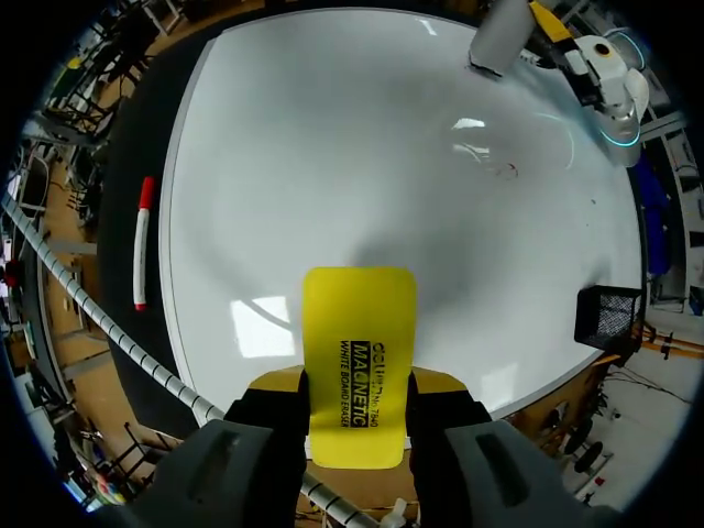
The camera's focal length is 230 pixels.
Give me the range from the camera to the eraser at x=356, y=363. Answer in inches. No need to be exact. 3 in
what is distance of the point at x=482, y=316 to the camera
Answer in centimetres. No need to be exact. 19 cm
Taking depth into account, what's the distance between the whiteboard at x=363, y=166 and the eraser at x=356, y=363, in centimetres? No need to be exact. 15 cm
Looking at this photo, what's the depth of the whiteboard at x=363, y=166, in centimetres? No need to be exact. 18 cm
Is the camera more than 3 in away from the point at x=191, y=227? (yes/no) yes
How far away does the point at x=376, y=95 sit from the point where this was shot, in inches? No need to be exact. 7 in
